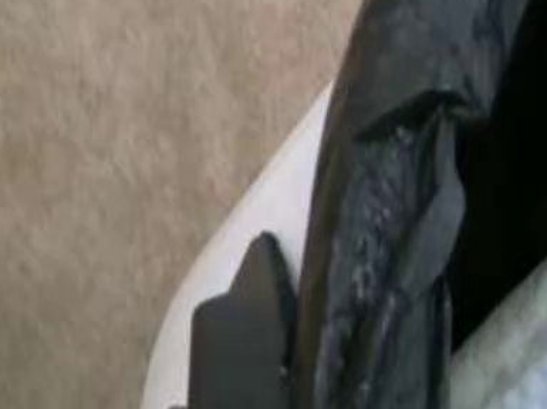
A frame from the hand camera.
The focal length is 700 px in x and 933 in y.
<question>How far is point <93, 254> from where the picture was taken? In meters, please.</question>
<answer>approximately 0.444 meters</answer>
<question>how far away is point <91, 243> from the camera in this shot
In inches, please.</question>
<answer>approximately 17.6 inches</answer>
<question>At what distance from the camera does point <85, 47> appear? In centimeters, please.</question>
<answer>approximately 50.4 centimeters</answer>
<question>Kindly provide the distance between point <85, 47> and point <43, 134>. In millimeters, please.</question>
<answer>approximately 69 millimeters</answer>
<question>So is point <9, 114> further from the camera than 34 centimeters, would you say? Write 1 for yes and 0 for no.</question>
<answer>1</answer>
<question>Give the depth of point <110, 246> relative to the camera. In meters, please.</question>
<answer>approximately 0.452 meters</answer>
